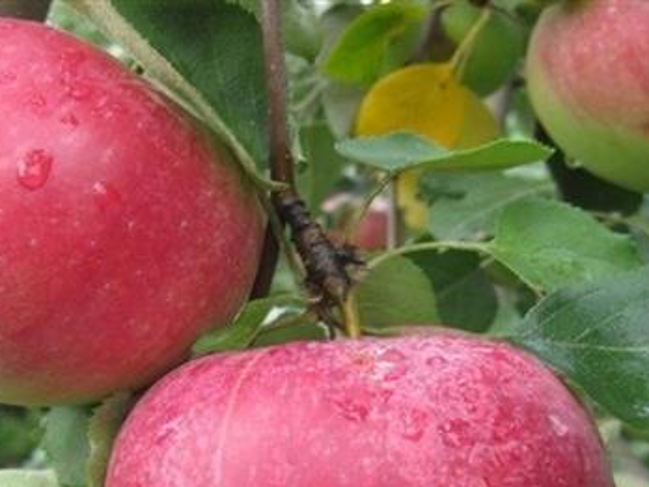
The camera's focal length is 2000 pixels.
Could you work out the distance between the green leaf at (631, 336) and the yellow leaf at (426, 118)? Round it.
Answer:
about 0.16 meters
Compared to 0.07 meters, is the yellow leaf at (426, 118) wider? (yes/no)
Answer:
no
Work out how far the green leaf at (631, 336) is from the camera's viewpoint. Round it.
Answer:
about 0.38 meters
